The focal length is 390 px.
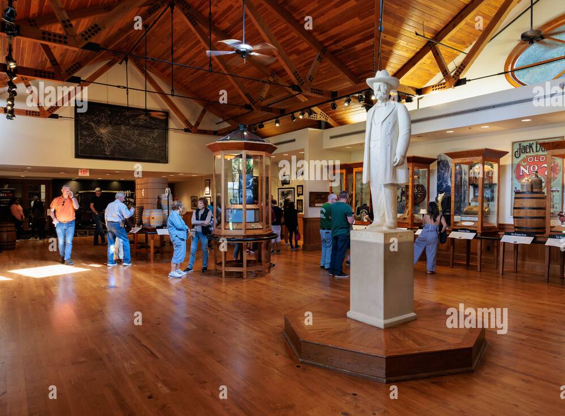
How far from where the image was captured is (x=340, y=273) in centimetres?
751

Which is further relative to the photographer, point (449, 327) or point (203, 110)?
point (203, 110)

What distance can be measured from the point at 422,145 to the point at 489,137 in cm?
175

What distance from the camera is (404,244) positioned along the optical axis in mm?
3922

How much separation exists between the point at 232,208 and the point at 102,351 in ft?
13.7

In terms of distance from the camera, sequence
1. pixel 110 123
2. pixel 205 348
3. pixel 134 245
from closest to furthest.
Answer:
pixel 205 348 → pixel 134 245 → pixel 110 123

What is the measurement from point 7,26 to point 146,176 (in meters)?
10.0

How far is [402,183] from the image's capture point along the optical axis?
4046 millimetres

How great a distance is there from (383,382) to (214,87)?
516 inches

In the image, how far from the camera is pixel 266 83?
37.6ft

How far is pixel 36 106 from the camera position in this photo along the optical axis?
12723 mm

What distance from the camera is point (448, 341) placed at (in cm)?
336

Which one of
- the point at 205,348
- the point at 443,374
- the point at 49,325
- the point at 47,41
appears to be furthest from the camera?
the point at 47,41

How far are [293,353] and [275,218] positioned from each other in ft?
24.1

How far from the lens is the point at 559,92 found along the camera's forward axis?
655 cm

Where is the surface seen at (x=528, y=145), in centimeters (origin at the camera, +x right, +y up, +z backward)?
(528, 135, -808)

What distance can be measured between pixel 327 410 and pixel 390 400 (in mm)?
483

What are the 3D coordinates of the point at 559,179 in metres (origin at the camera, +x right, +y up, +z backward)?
(5.37, 0.55, -7.27)

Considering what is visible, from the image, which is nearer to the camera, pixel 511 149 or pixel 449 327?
pixel 449 327

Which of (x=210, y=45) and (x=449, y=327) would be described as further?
(x=210, y=45)

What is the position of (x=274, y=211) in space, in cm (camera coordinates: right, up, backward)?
(-21, -9, -1087)

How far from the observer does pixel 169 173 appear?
15.6m

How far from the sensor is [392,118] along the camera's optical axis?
4.04 metres
